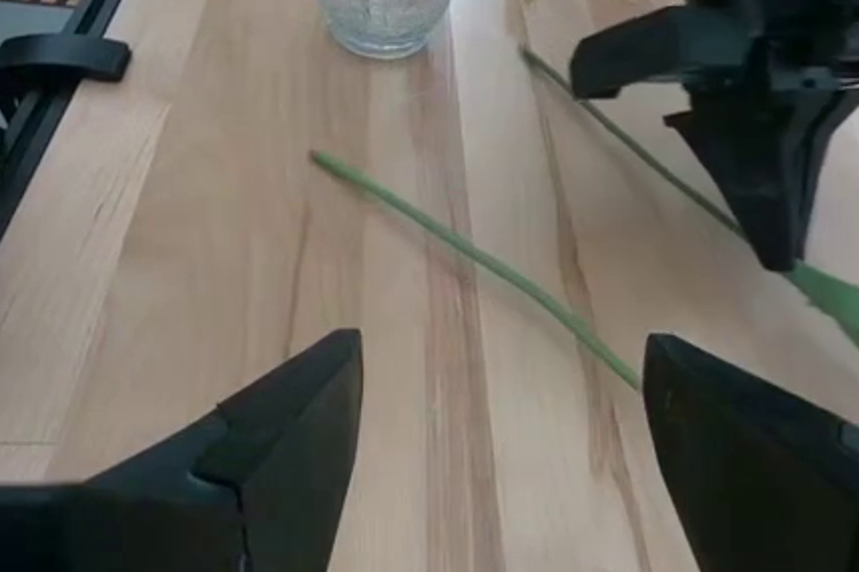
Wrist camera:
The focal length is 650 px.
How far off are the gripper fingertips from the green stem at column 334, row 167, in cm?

20.4 centimetres

